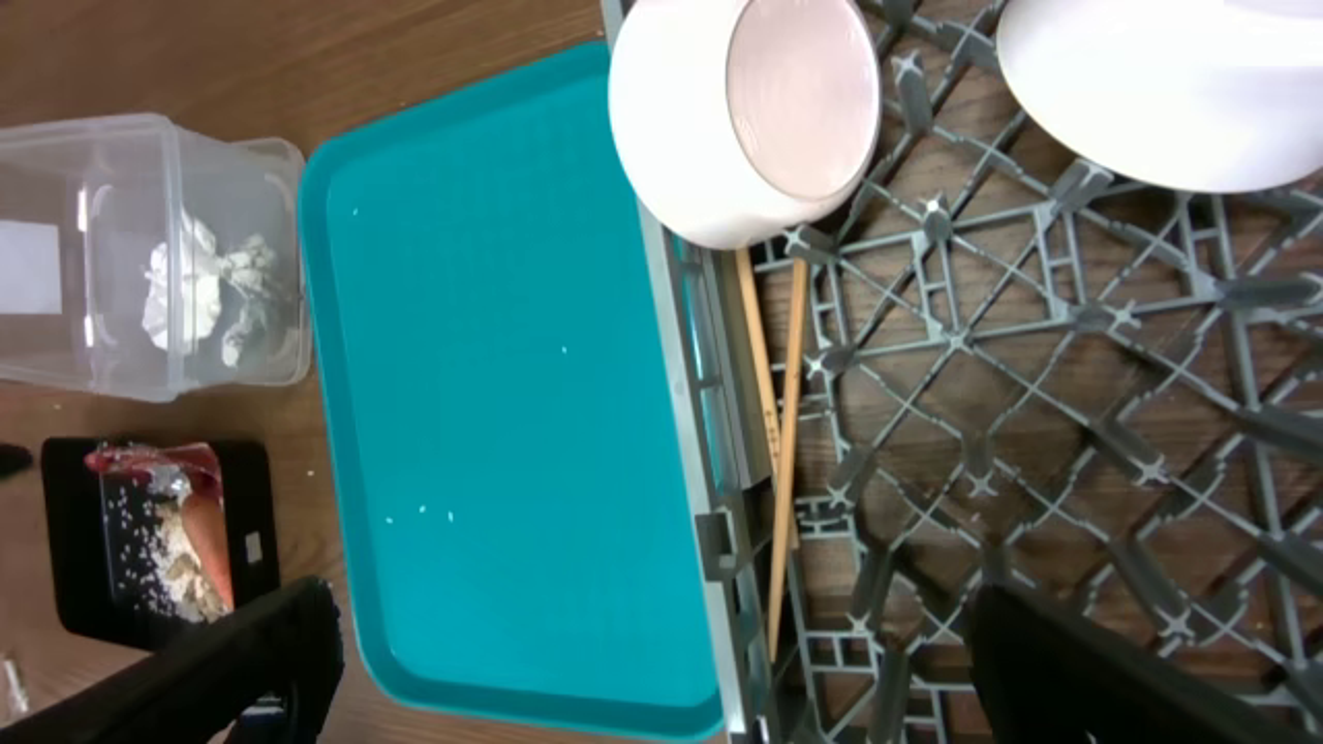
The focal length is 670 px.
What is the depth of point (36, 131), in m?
0.485
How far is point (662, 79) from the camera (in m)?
0.243
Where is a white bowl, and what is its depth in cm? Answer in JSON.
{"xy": [747, 83], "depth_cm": 23.7}
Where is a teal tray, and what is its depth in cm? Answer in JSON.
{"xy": [530, 616], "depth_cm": 44.5}
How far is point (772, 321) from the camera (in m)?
0.355
